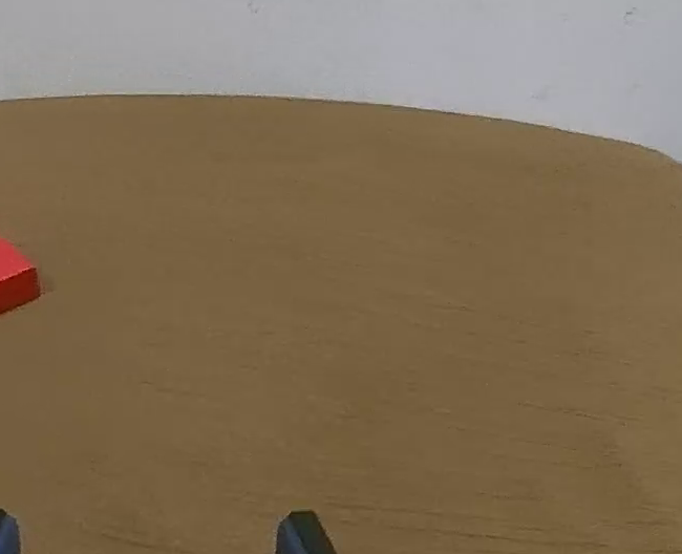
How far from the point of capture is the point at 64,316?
228mm

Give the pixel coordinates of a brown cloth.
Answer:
(367,309)

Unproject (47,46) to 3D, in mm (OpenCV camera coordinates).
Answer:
(-209, -180, 430)

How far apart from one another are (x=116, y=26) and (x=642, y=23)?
15.83 inches

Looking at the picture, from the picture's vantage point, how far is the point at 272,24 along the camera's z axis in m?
0.434

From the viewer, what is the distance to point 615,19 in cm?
44.1

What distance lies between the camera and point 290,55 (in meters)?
0.447

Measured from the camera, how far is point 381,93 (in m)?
0.462

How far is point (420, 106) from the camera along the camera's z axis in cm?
46.7

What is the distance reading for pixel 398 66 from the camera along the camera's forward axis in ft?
1.486

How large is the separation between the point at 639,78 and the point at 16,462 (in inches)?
19.69

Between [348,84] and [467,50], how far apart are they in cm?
9.3

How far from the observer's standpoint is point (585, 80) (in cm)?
46.3

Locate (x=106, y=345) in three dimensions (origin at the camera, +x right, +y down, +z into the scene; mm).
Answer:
(-83, 24, 217)
